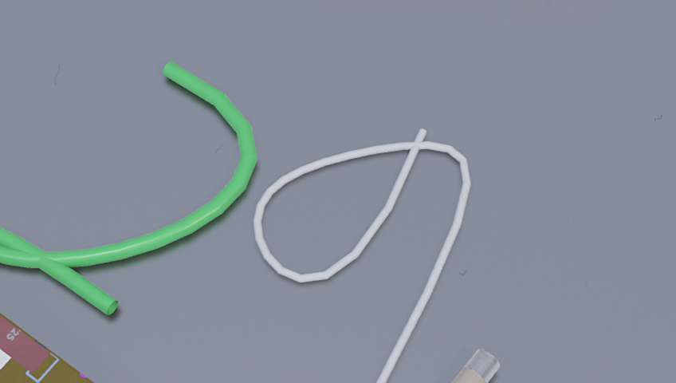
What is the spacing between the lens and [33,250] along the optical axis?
0.54 meters

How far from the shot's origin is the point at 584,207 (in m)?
0.55

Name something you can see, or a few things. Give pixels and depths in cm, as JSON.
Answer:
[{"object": "battery", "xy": [478, 369], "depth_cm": 50.8}]

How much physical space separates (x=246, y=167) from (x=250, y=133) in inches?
0.67

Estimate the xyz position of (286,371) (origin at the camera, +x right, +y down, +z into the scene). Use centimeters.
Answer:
(-2.0, 6.9, 52.0)

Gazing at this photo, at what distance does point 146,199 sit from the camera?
558 mm

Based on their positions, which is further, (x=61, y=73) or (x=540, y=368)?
(x=61, y=73)

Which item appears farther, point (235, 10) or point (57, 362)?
point (235, 10)

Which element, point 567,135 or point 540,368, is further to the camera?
point 567,135

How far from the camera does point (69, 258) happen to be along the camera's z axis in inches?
21.19

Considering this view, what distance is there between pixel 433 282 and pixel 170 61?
0.495 ft

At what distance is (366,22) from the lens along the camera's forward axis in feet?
1.97

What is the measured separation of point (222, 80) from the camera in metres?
0.59

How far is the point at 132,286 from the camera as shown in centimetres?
53.9

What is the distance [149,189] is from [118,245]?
0.03 m

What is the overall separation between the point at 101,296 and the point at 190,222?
0.151ft

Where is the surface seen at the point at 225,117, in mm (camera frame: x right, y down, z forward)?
(-47, -31, 573)

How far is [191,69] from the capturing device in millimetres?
590
